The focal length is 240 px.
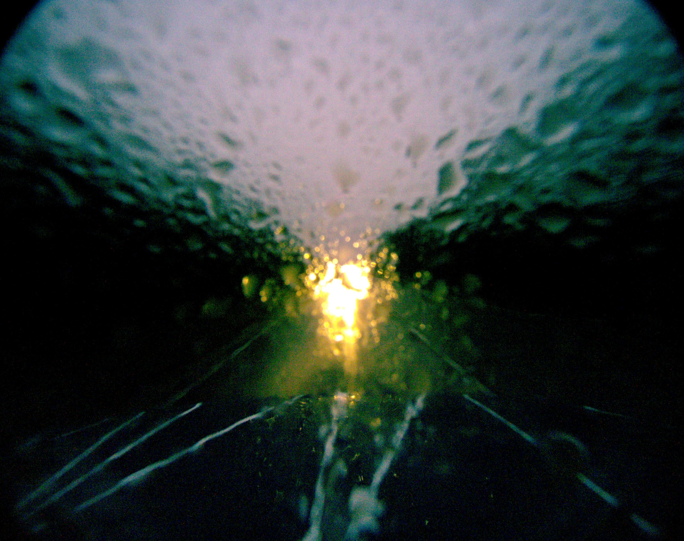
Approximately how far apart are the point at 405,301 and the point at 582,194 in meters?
13.1

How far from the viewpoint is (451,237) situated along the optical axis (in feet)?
82.8

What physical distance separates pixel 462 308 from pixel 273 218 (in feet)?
148

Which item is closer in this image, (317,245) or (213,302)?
(317,245)

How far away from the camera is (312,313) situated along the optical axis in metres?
9.47

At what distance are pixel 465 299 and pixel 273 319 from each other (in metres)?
9.19

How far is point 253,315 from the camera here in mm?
9342

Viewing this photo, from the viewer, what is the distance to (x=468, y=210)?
79.4 feet

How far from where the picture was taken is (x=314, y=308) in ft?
35.2

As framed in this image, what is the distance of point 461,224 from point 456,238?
3518 mm

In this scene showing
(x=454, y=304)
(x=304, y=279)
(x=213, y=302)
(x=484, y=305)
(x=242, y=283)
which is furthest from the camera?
(x=304, y=279)

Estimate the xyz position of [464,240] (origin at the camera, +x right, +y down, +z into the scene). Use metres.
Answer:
(12.56, -3.41, 24.88)

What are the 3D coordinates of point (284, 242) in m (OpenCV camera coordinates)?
(-11.23, -5.90, 45.68)

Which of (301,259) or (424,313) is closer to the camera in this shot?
(424,313)

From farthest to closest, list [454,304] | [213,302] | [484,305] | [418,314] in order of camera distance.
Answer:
[213,302], [454,304], [484,305], [418,314]

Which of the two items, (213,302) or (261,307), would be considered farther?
(213,302)

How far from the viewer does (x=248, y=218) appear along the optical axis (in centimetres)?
4442

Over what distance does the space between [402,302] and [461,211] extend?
1838cm

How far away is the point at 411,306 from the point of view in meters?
10.6

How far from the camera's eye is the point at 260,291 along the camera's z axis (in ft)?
77.1

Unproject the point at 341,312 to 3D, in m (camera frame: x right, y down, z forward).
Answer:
(-0.07, 1.54, 9.35)

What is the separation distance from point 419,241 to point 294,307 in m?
31.9

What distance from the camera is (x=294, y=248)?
143 ft
